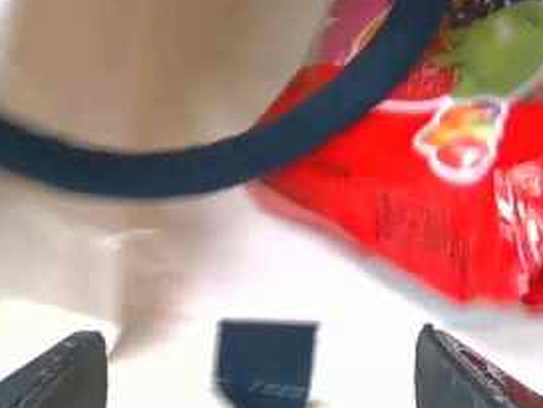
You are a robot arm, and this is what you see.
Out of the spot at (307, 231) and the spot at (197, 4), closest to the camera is the spot at (307, 231).
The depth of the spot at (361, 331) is 300mm.
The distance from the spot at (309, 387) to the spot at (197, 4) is 193mm.
